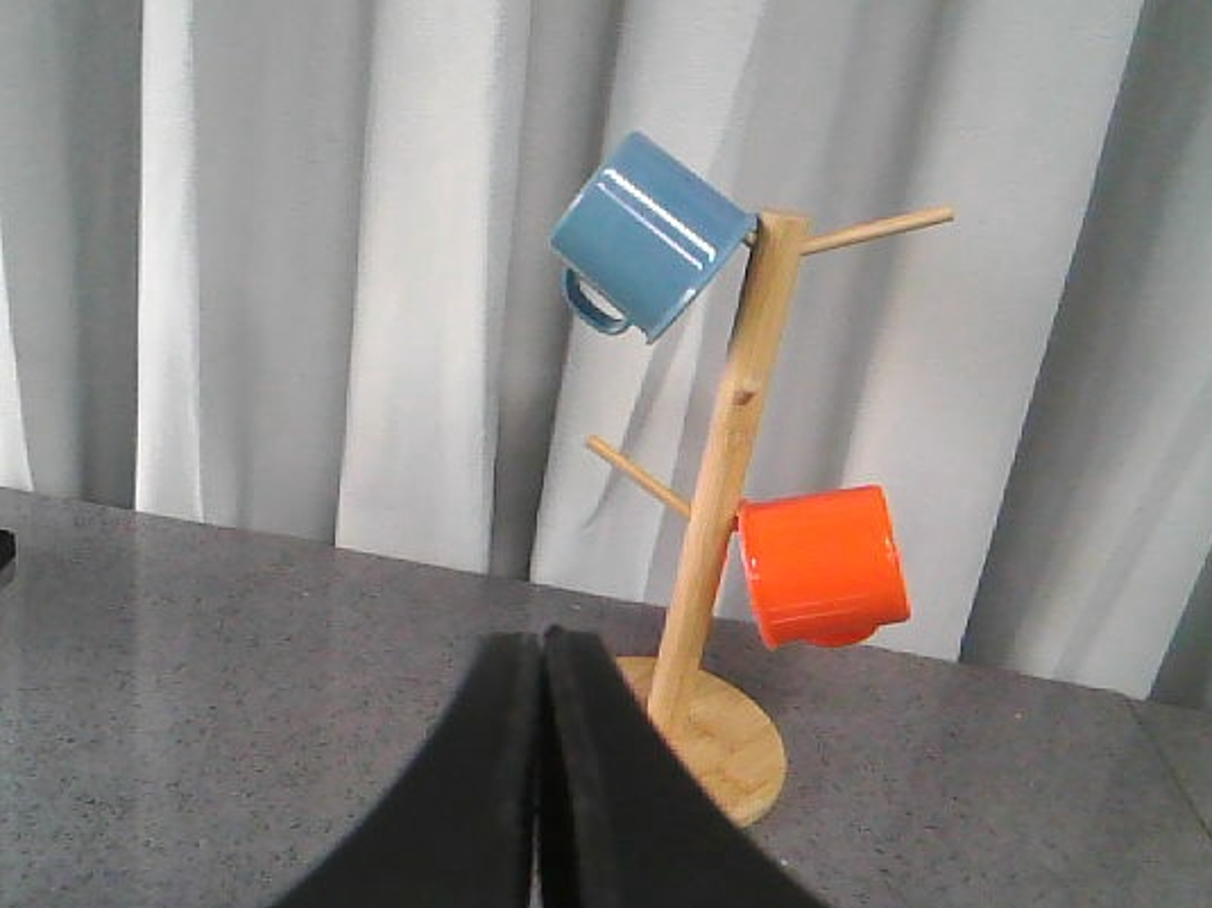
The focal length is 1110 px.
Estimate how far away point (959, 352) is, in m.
0.629
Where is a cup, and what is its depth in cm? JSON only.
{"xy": [646, 234], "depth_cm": 47.1}
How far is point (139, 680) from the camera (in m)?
0.590
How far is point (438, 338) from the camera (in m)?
0.682
